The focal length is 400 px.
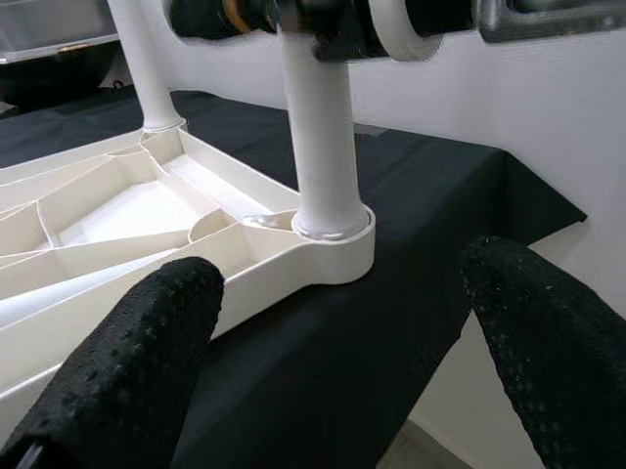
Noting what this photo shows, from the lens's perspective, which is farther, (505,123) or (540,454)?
(505,123)

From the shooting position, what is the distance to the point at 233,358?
225mm

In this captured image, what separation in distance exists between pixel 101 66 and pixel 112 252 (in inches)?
32.38

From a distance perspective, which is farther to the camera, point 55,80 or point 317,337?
point 55,80

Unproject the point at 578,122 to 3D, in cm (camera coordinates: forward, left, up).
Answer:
(37.4, -24.9, 10.6)

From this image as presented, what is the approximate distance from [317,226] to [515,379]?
0.602ft

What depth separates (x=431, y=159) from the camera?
1.422 feet

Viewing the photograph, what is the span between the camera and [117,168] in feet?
1.398

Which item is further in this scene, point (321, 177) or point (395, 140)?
point (395, 140)

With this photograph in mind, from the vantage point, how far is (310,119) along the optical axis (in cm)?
22.3

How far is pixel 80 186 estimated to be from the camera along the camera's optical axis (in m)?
0.389

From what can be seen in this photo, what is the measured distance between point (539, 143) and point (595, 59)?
3.46 inches

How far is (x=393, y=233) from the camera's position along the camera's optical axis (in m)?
0.320

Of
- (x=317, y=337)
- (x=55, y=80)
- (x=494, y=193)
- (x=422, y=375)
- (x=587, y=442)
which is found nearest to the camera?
(x=587, y=442)

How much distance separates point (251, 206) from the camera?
0.361 m

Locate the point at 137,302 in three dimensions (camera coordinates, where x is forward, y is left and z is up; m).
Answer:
(0.073, 0.033, -0.013)

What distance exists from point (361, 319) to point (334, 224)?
0.065 meters

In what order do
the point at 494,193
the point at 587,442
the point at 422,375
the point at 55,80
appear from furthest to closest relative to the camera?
the point at 55,80 > the point at 494,193 > the point at 422,375 > the point at 587,442

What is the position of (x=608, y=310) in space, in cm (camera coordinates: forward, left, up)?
(6.7, -5.0, -1.3)

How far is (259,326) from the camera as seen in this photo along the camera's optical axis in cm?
24.3

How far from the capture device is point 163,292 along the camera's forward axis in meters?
0.076

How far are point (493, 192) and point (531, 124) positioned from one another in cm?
8.2

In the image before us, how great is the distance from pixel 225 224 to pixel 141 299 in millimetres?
229
